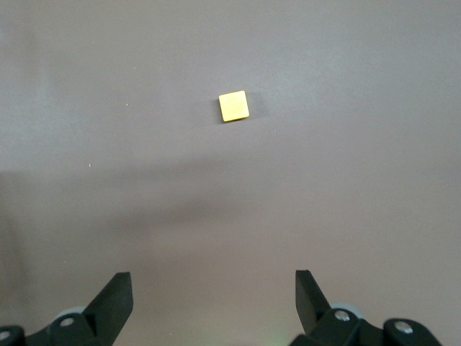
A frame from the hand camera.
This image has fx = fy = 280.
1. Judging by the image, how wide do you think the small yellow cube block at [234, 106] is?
About 0.049 m
